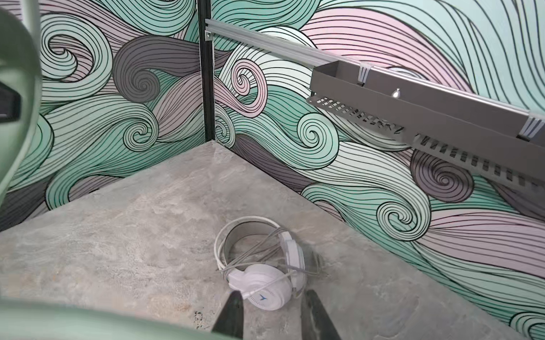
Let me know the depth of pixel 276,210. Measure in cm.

Roughly 71.3 centimetres from the viewpoint.

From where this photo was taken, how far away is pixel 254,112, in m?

About 0.813 metres from the camera.

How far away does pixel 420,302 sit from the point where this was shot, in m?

Maybe 0.546 metres.

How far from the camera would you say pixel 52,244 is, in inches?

21.7 inches or so.

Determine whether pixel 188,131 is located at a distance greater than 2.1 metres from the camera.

no

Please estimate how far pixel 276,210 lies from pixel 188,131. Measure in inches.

It comes to 18.5 inches.

